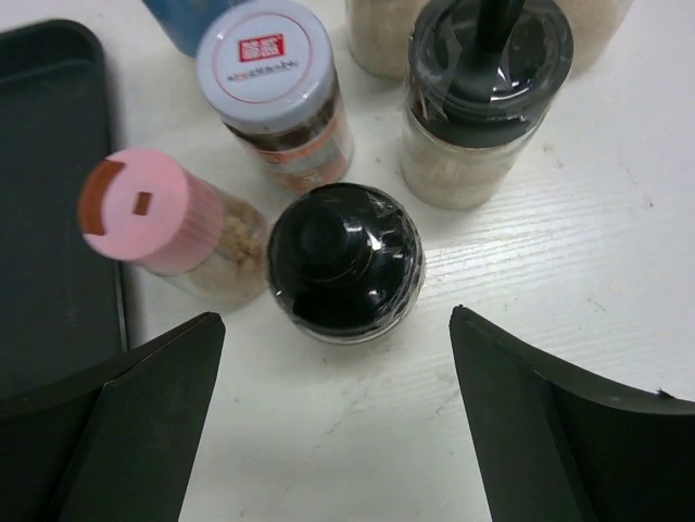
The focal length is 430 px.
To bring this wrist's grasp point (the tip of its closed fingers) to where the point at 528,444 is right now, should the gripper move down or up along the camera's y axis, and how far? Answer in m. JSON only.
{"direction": "down", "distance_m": 0.017}

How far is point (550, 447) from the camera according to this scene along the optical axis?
0.252 feet

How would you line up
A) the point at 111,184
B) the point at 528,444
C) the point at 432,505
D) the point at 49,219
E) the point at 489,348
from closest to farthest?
the point at 528,444
the point at 489,348
the point at 111,184
the point at 432,505
the point at 49,219

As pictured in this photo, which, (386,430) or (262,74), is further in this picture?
(386,430)

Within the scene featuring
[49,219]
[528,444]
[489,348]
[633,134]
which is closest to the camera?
[528,444]

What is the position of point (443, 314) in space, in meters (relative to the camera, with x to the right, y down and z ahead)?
(0.055, 0.029, 0.251)

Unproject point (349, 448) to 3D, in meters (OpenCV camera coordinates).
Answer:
(0.000, 0.104, 0.242)

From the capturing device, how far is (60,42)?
0.984 feet

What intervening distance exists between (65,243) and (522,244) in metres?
0.296

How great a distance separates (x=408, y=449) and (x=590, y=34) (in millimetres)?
255

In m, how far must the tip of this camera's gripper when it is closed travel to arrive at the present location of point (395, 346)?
0.110

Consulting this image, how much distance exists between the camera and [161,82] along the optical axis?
301mm

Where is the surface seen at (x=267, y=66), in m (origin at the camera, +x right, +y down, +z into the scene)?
(-0.035, -0.086, 0.185)

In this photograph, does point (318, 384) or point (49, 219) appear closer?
point (318, 384)

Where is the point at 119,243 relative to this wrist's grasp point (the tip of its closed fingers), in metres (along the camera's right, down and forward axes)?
(-0.084, -0.028, 0.015)

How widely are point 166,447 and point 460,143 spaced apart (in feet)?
0.487

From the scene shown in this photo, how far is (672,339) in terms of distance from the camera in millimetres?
235

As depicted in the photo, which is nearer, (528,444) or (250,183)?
(528,444)

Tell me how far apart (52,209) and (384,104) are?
23.7cm

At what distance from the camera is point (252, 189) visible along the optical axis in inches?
10.94

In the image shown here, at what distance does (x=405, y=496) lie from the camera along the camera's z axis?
9.23 inches

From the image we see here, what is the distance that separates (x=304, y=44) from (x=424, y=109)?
0.203 ft

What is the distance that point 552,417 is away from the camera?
0.075m

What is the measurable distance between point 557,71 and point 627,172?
0.136 metres

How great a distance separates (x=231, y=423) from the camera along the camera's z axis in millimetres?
252

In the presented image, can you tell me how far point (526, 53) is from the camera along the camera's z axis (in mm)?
155

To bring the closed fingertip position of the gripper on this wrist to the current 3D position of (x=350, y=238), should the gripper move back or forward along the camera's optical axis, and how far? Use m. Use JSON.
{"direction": "back", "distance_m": 0.027}
